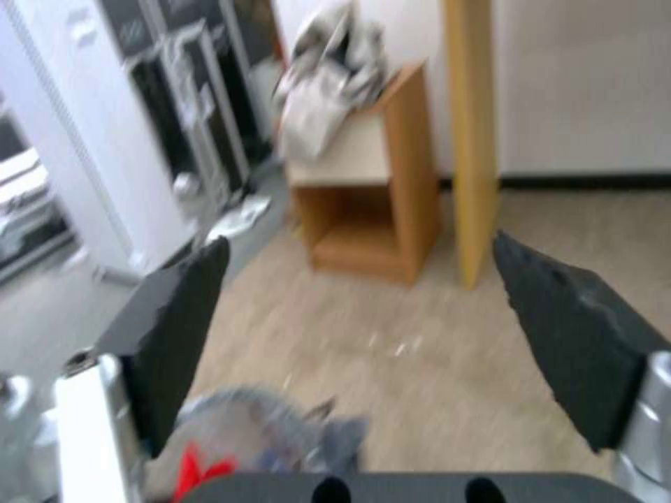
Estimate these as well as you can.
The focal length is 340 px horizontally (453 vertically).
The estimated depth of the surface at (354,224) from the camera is 127.7 cm.
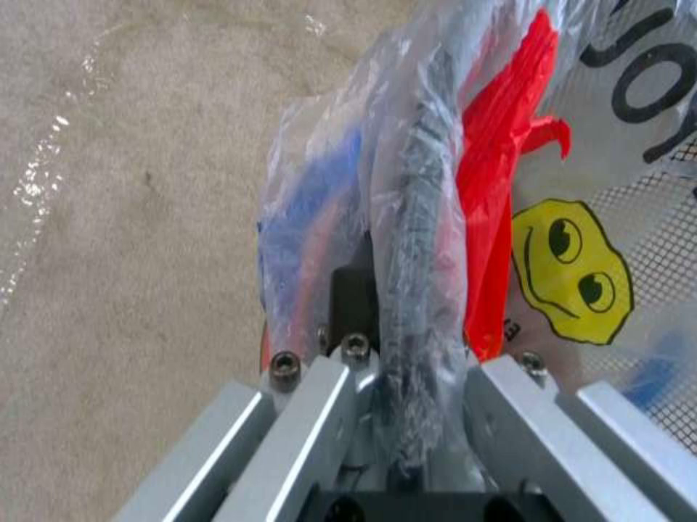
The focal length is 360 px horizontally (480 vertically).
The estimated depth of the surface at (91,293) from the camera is 42.0 cm.
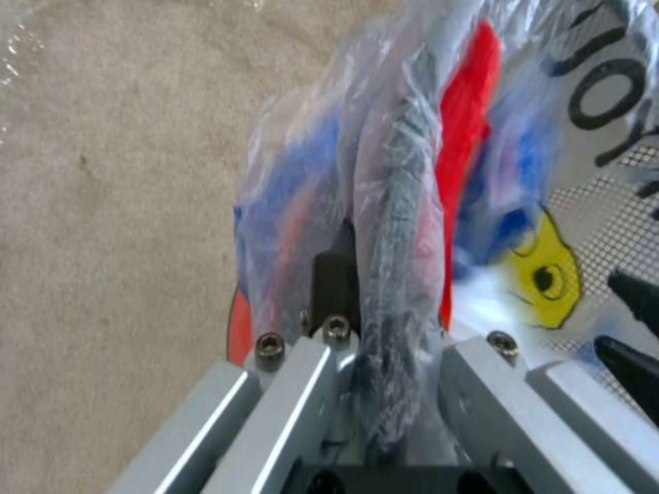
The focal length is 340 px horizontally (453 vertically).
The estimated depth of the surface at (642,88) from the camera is 14.1 cm.
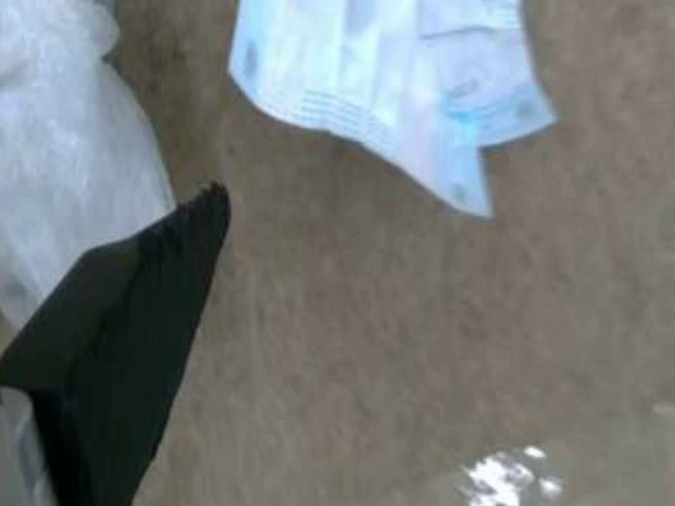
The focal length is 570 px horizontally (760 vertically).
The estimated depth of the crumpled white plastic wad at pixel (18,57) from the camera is 14.8 cm.
